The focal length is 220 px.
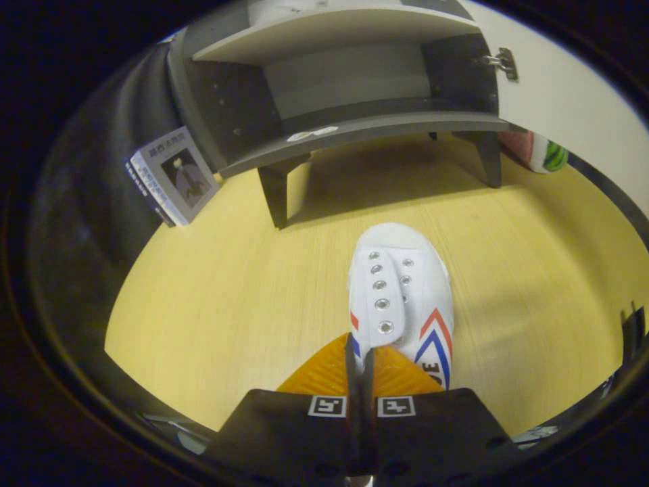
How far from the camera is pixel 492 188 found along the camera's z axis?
0.245 metres

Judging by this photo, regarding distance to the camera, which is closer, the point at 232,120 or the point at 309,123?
the point at 232,120

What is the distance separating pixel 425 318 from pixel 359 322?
45mm

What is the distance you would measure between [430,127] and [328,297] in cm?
23.1

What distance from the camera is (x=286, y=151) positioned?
209mm

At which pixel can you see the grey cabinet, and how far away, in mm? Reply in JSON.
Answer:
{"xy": [344, 88], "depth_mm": 371}

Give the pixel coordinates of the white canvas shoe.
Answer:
(401, 297)

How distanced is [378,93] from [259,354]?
573mm

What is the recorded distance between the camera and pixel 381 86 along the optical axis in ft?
1.184

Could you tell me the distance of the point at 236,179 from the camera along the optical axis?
1.814ft

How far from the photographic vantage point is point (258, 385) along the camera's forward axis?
0.167 metres

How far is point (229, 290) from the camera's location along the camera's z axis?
0.869 feet

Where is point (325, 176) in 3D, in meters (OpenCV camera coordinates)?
(-0.001, -0.136, 0.381)

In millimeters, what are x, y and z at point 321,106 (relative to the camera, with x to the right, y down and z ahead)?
(-23, -352, 409)

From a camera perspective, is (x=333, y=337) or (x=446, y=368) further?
(x=333, y=337)

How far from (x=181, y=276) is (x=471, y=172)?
1.729ft

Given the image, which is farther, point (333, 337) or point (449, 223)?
point (449, 223)

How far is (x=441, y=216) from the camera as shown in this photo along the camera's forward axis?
0.237m

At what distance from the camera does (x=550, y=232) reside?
168mm
